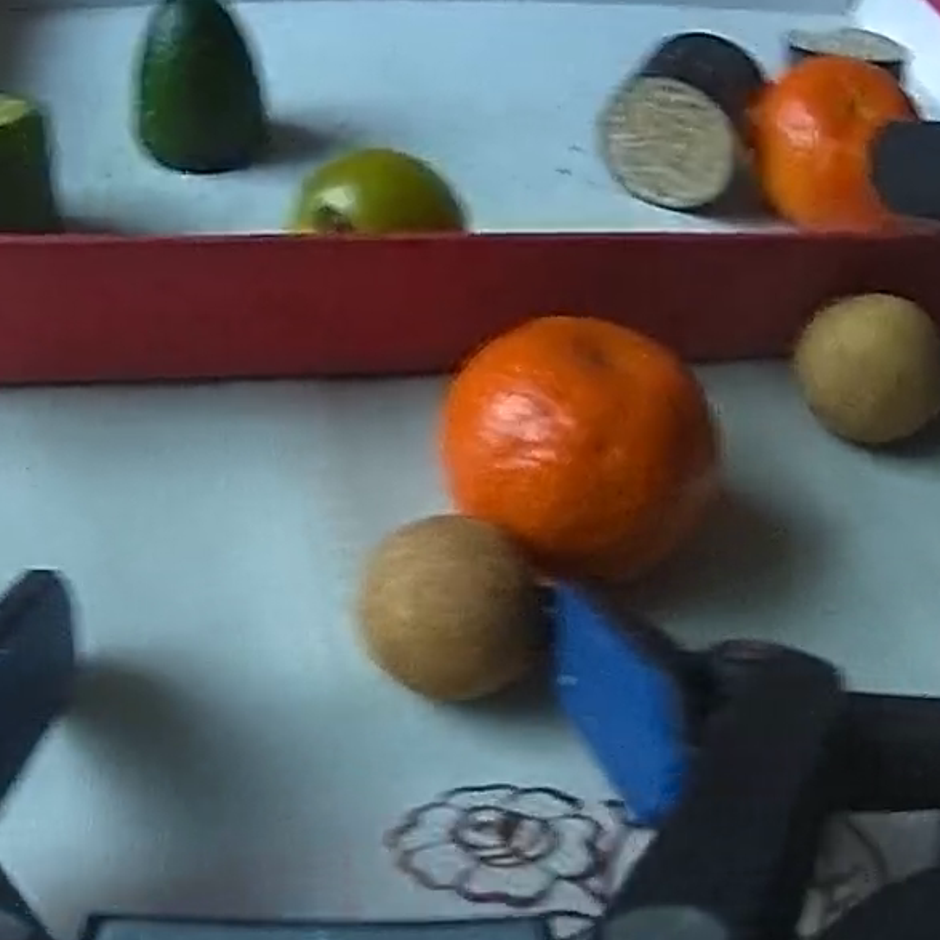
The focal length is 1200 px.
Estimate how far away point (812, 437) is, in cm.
21.2
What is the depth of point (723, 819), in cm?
7.3
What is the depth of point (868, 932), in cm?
5.7
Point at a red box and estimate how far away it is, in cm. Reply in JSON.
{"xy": [473, 8], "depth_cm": 36.4}
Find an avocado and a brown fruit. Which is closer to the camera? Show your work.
Avocado: at (196, 66), depth ≈ 26.4 cm
Brown fruit: at (445, 607), depth ≈ 15.3 cm
Depths: 15.3 < 26.4
Closer: brown fruit
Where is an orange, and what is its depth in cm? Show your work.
Pixel: (578, 434)
Edge pixels: (467, 361), (696, 524)
Apparent span = sqrt((696 - 467)^2 + (524 - 361)^2) = 281 px
True span ≈ 4.2 cm
Distance from the camera = focal length * true span / apparent span = 1200 * 4.2 / 281 = 17.9 cm
